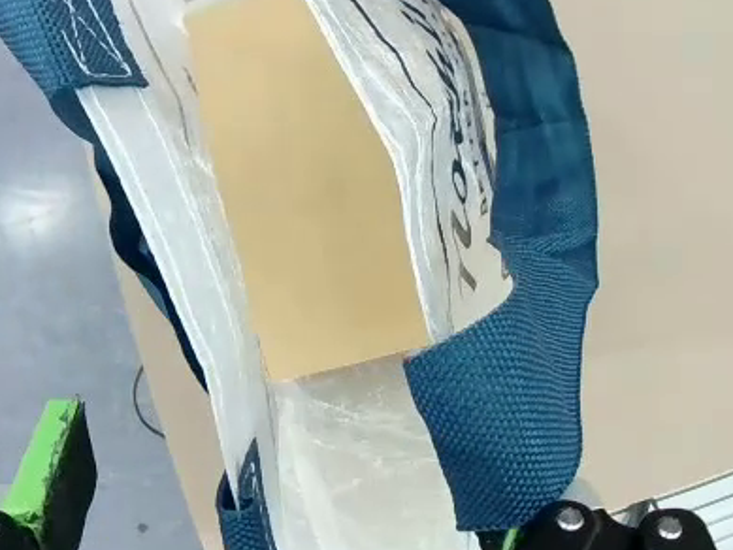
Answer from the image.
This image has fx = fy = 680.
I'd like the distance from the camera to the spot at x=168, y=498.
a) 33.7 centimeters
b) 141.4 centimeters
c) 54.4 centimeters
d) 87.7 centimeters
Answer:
b) 141.4 centimeters
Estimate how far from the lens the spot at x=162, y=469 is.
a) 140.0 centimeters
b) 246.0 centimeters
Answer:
a) 140.0 centimeters
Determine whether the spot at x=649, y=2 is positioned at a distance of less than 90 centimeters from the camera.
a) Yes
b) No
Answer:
a) Yes
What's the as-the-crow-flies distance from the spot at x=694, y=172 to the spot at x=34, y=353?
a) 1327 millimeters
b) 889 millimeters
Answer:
a) 1327 millimeters
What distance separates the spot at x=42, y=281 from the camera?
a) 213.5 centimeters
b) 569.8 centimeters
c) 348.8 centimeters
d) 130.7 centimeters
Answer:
d) 130.7 centimeters
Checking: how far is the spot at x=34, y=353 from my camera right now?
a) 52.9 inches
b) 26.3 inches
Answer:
a) 52.9 inches
